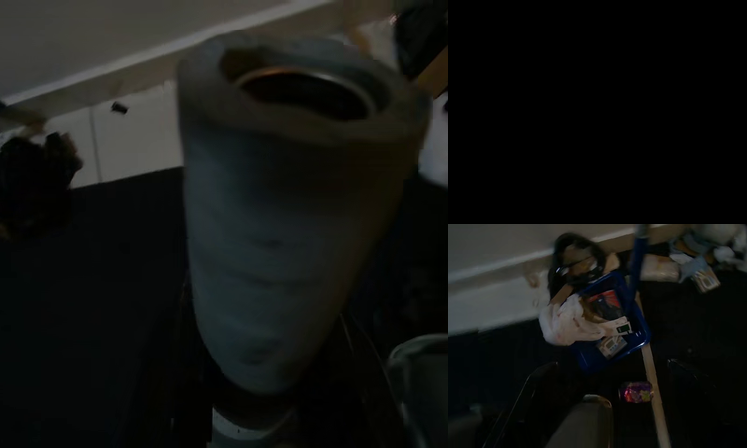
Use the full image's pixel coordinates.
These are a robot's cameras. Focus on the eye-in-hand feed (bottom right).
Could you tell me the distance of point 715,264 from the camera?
618 millimetres

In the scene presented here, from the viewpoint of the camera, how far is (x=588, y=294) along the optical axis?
2.058ft

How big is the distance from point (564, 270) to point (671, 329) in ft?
1.453

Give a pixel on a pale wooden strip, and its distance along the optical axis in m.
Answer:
[653, 397], 0.606 m

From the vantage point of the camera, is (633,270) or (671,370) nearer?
(671,370)

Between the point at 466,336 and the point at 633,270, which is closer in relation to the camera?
the point at 633,270

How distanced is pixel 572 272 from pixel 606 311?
0.221 meters

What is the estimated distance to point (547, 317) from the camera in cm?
62.5

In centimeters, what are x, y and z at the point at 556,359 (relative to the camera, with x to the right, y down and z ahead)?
(-15.4, 10.4, 71.0)

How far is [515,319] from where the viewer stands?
755mm

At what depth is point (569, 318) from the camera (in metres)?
0.567

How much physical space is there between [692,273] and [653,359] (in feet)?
1.035

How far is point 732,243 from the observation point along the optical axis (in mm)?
589

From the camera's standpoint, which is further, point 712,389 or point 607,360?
point 607,360

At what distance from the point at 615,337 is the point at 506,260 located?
470 mm

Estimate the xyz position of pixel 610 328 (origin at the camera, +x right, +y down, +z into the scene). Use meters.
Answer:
(0.039, -0.013, 0.570)

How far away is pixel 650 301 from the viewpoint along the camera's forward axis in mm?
651

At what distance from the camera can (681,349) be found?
2.009ft
